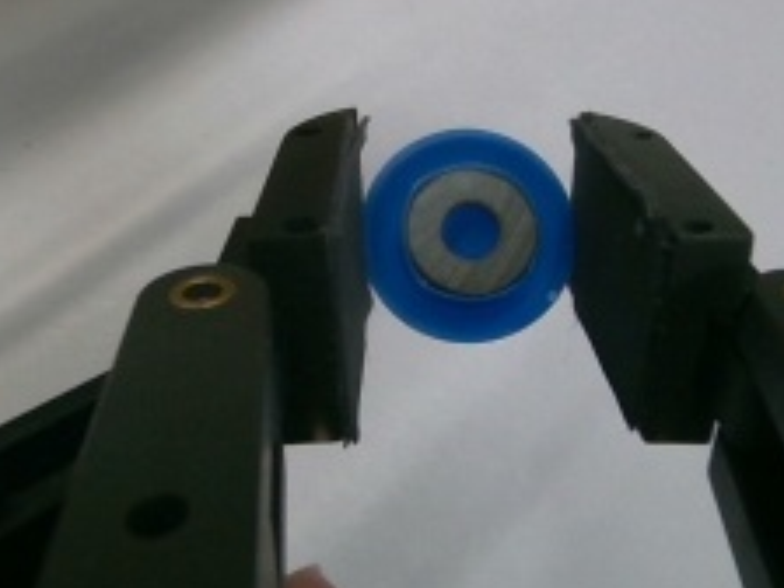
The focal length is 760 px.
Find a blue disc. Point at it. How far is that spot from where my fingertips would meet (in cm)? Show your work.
Where the fingertips would meet: pixel (456, 212), depth ≈ 10.8 cm
Blue disc: pixel (453, 316), depth ≈ 9.8 cm
Ahead = object depth - fingertip depth = 9.8 - 10.8 = -1.0 cm
Right of the fingertips ≈ -0.1 cm
Down from the fingertips ≈ 1.4 cm
Straight-line distance = √(ahead² + right² + down²) = √((-1.0)² + (-0.1)² + 1.4²) = 1.7 cm
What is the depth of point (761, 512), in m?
0.075
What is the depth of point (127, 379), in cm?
6.6
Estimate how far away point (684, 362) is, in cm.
8.6
